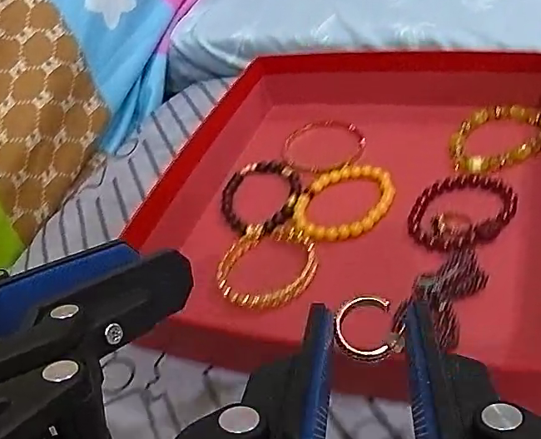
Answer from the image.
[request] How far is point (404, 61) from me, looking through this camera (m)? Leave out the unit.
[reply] 0.350
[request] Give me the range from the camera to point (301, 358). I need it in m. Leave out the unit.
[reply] 0.103
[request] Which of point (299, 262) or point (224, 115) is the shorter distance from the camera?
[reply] point (299, 262)
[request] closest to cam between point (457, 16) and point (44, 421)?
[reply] point (44, 421)
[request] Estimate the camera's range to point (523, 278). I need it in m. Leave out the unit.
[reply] 0.243
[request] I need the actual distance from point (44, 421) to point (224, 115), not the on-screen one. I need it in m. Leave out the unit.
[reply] 0.313
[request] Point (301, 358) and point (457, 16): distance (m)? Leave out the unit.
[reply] 0.379
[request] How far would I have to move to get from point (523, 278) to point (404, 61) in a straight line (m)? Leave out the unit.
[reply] 0.185
